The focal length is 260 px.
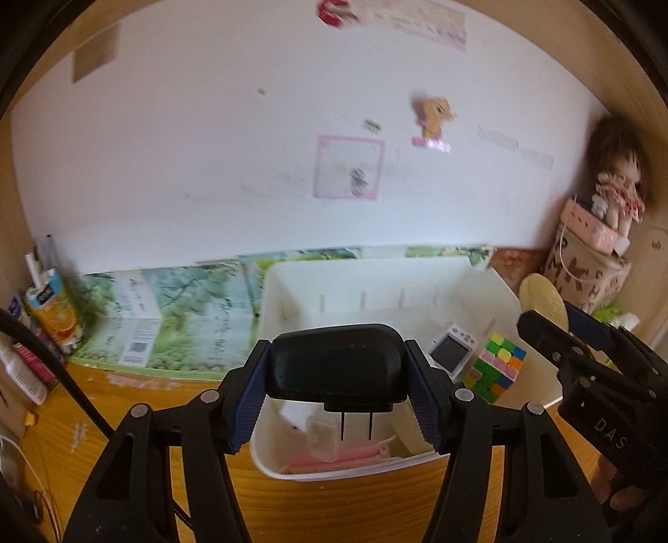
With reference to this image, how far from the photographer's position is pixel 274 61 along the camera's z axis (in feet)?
0.574

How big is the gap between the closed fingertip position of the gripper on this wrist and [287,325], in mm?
223

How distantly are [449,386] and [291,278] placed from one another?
0.881 ft

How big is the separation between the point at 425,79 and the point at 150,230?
364 millimetres

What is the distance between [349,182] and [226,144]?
139mm

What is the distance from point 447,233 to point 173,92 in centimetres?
37.5

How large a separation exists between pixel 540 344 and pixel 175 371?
0.370 metres

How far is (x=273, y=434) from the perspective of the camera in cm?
17.6

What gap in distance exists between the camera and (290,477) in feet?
0.423

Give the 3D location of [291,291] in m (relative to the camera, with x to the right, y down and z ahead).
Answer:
(-0.057, 0.016, 0.337)

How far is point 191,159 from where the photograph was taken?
22.0cm

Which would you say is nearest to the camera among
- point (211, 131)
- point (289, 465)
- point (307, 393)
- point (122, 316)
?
point (307, 393)

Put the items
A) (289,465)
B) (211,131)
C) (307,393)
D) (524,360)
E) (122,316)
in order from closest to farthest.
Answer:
(307,393) → (289,465) → (211,131) → (524,360) → (122,316)

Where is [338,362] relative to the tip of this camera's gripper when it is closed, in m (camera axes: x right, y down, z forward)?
(0.002, -0.001, -0.030)

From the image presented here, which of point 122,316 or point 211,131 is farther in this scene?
point 122,316

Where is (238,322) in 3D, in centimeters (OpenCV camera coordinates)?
(-13.6, 6.1, 34.4)

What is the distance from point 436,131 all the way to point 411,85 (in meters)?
0.060

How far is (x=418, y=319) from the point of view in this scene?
36.2 cm

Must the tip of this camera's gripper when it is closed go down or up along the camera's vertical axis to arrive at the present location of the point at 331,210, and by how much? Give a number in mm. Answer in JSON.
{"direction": "up", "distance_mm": 113}

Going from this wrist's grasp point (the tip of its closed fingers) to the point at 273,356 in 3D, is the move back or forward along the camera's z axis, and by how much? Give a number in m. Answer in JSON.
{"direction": "back", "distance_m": 0.029}

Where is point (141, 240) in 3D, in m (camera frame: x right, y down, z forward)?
(-0.249, -0.050, 0.260)

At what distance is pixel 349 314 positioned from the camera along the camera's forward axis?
368 millimetres

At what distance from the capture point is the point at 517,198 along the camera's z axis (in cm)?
30.0

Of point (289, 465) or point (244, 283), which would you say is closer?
point (289, 465)

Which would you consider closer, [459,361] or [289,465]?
[289,465]

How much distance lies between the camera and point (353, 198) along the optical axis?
27.9cm

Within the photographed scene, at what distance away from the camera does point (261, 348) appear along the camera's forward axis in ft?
0.337
